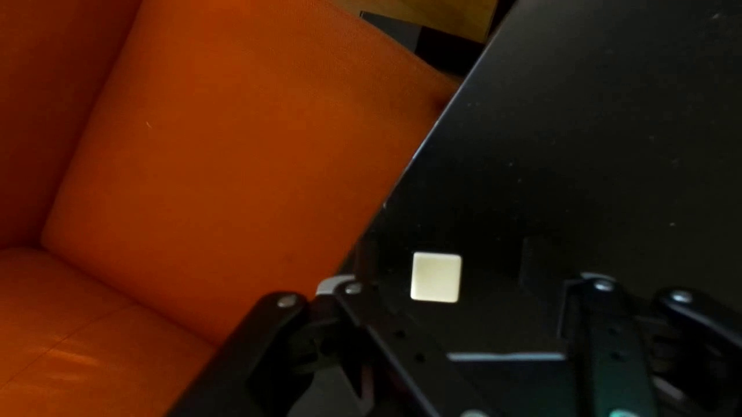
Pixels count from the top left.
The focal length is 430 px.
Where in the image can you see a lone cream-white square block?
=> column 436, row 277
